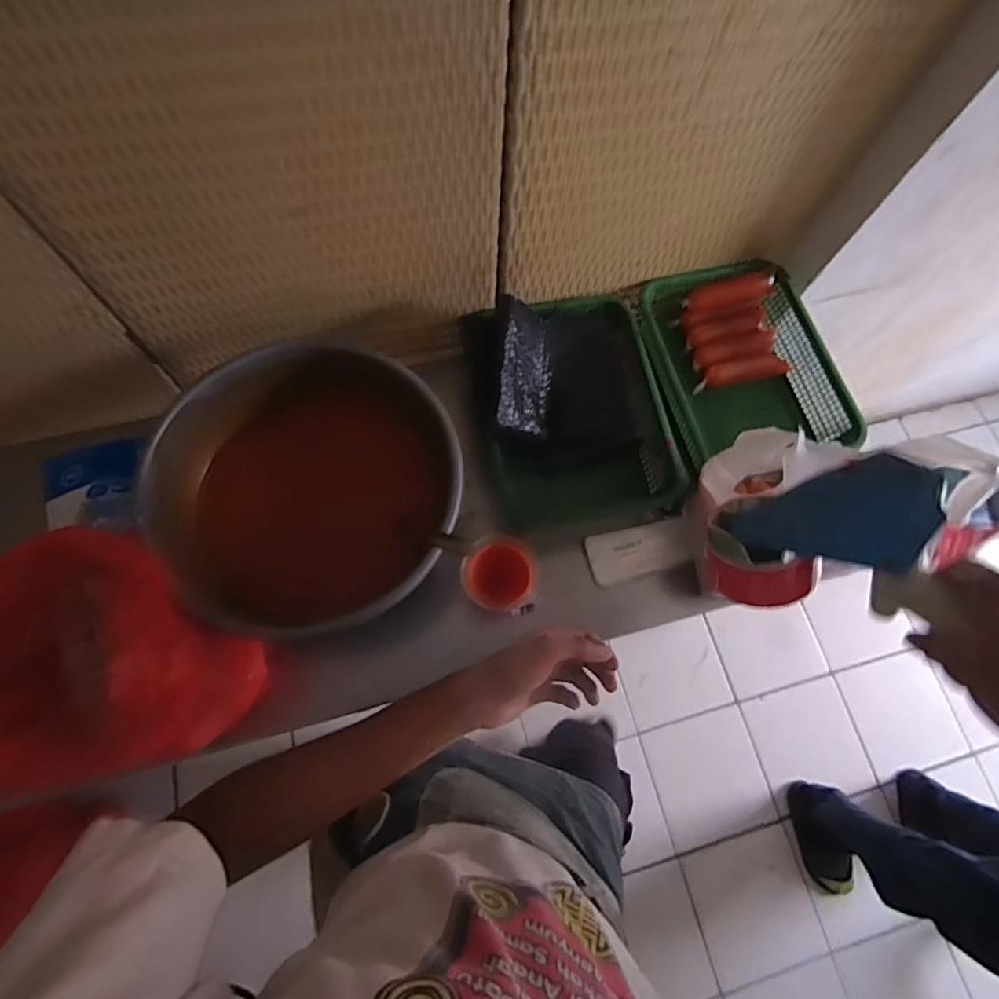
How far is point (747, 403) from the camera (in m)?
0.81
